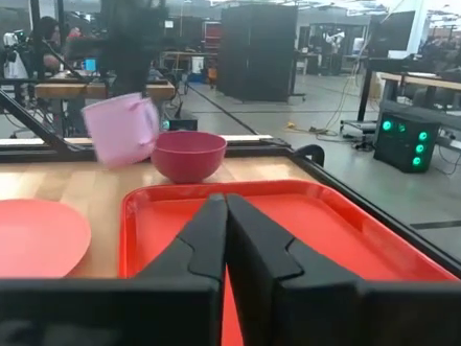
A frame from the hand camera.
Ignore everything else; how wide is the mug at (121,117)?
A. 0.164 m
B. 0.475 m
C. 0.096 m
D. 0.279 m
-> C
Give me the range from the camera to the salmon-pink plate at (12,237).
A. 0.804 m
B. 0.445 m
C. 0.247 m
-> B
